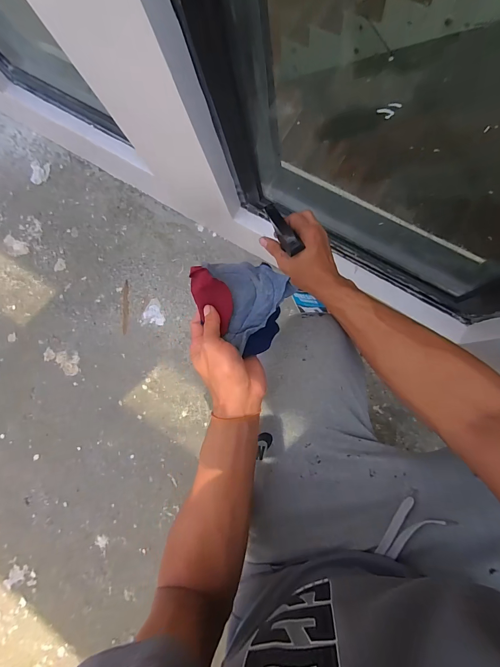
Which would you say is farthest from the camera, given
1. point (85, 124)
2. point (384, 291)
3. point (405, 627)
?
point (85, 124)

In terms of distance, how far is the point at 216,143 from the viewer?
46.0cm

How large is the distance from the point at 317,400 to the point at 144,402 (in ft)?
1.797

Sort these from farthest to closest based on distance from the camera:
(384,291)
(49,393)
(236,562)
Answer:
(49,393)
(384,291)
(236,562)

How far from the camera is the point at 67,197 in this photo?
2.899ft

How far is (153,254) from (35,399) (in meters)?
0.509

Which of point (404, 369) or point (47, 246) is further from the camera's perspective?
point (47, 246)

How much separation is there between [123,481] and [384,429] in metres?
0.647

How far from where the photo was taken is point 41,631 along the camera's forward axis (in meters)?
0.782

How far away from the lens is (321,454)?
385mm

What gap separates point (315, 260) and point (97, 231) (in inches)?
27.69

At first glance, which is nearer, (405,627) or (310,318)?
(405,627)

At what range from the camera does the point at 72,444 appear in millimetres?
811

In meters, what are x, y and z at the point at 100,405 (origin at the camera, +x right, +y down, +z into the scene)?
(-0.396, 0.190, 0.813)

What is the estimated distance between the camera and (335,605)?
0.806 feet

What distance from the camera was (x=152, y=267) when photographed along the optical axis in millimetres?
831

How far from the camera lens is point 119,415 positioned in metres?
0.807

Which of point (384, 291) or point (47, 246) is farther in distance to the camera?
point (47, 246)

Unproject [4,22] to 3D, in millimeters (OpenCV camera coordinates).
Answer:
(-525, -666, 659)

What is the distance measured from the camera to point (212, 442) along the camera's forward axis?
0.329m

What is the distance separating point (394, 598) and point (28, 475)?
91.8 centimetres

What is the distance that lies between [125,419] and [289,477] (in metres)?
0.560

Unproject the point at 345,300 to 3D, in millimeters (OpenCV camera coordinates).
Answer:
(120, -42, 389)
